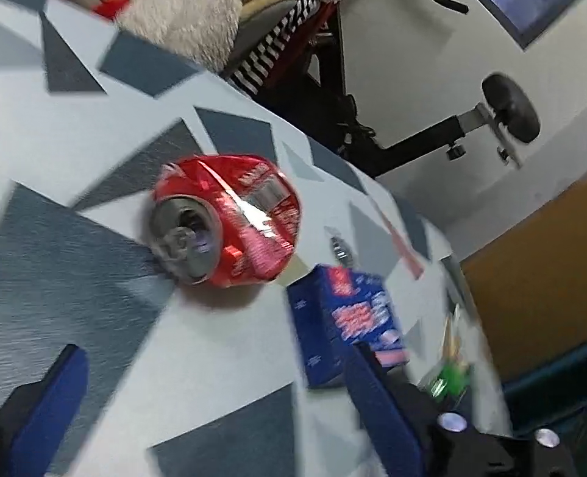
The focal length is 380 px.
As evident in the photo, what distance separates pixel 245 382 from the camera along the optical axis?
0.214m

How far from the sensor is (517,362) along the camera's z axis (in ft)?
2.277

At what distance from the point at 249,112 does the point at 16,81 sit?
0.849 ft

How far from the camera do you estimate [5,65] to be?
0.657ft

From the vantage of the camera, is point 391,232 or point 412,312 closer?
point 412,312

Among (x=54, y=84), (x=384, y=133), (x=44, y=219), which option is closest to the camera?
(x=44, y=219)

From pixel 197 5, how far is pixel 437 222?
1068 millimetres

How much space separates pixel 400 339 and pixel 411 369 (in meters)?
0.094

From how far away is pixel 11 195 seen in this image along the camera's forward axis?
0.163 meters

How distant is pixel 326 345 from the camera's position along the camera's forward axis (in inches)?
9.71

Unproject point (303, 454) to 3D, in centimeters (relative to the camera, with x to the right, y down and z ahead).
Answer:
(1.2, 13.8, 21.3)

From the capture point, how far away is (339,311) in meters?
0.253

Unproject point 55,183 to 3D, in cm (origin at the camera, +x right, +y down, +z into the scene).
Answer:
(-14.0, -3.4, 18.9)

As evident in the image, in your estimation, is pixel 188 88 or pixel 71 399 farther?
pixel 188 88

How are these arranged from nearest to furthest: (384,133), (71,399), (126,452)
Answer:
1. (71,399)
2. (126,452)
3. (384,133)

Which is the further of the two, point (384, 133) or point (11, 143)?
point (384, 133)

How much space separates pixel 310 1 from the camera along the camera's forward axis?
57.4cm

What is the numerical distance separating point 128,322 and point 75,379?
10.0 centimetres

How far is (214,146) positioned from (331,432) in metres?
0.254

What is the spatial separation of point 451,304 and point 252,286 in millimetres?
392

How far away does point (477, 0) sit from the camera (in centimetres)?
95.5

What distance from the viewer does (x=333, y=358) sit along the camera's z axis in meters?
0.240

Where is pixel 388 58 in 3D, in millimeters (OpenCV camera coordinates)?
(350, -603, 1154)
